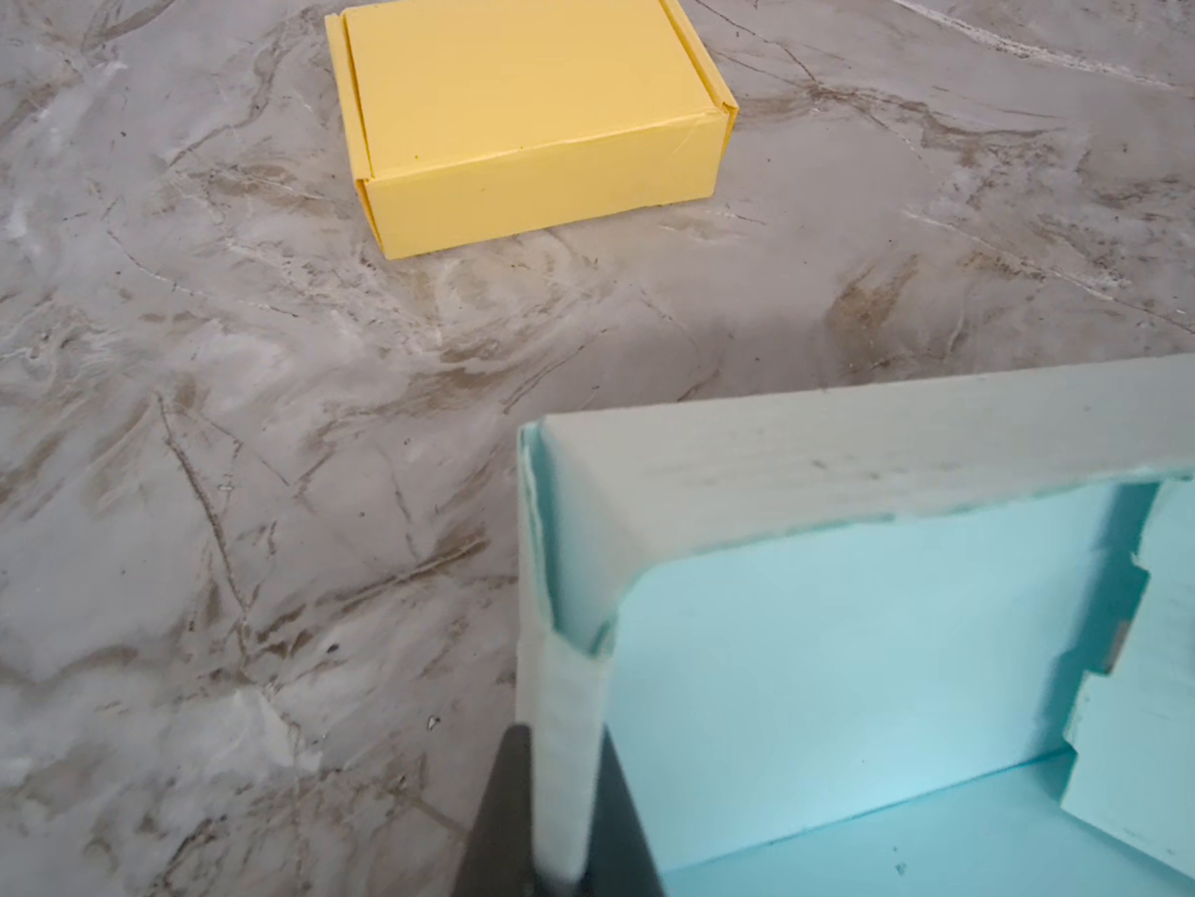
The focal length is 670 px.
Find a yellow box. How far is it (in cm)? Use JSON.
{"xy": [536, 106], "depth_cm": 26.8}
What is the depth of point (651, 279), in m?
0.282
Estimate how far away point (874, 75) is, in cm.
34.3
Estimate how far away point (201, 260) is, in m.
0.289
